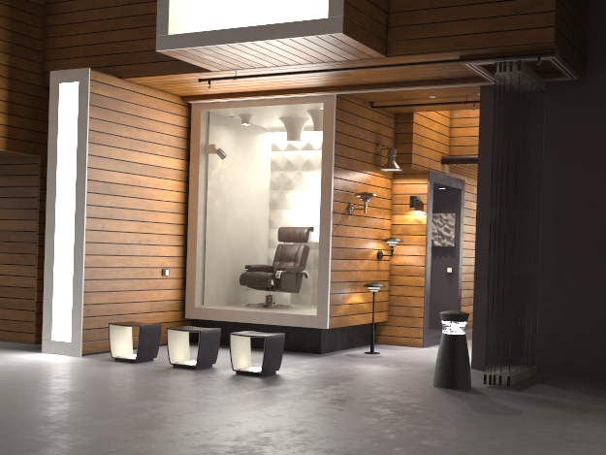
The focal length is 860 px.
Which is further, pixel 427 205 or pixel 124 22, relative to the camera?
pixel 427 205

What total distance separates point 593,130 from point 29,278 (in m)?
6.63

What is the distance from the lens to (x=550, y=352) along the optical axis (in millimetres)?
8677

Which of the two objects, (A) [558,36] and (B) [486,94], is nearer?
(A) [558,36]

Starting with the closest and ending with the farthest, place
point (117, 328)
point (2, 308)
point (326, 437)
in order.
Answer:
point (326, 437) → point (117, 328) → point (2, 308)

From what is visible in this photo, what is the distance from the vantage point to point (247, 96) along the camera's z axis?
10270 mm

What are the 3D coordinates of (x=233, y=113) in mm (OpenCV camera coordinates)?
(-874, -1438, 10949)

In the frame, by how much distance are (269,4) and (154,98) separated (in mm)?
1762

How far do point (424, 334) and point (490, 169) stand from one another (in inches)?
112

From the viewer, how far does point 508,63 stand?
8.22m

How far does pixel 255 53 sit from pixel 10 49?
3315mm

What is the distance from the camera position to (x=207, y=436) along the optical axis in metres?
5.43

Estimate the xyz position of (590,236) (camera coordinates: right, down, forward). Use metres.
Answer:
(2.90, 0.09, 8.53)

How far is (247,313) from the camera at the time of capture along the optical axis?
10.3 m

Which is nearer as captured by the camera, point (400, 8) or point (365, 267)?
point (400, 8)

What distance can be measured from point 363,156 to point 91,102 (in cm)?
325

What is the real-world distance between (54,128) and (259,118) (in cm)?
278

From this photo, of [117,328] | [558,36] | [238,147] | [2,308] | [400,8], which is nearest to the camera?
[558,36]

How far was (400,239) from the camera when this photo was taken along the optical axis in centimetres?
1126

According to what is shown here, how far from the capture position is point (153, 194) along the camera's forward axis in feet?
33.8

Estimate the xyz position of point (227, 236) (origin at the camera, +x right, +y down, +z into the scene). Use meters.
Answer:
(-0.99, 0.12, 11.32)

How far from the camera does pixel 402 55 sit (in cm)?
812

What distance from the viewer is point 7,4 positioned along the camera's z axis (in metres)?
9.92
